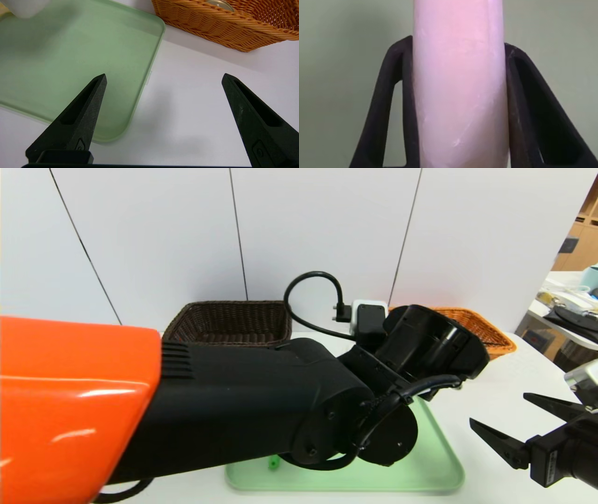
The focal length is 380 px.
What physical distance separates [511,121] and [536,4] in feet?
0.65

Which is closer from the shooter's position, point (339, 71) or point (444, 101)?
point (444, 101)

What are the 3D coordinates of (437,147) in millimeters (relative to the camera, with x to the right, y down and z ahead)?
(-3, 17, 101)

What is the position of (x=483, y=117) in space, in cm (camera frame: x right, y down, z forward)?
(0.9, 0.9, 10.1)

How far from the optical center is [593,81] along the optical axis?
0.866 ft

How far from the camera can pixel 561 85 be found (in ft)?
0.86

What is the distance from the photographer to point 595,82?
0.26m

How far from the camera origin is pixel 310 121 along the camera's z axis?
24.2cm

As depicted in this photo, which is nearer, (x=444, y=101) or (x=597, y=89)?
(x=444, y=101)

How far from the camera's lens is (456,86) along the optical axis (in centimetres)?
10.2

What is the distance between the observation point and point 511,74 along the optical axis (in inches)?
4.09

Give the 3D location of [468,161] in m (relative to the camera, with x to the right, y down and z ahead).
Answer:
(0.005, 0.020, 0.100)

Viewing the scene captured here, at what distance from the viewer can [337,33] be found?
0.860 ft

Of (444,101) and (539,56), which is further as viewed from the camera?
(539,56)

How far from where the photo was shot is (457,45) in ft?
0.34

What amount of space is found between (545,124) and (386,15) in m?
0.20

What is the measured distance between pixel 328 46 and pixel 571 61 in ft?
0.56

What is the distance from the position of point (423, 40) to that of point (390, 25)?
0.551 feet

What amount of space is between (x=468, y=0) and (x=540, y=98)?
3.3 centimetres

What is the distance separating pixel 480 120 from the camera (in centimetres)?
10.1
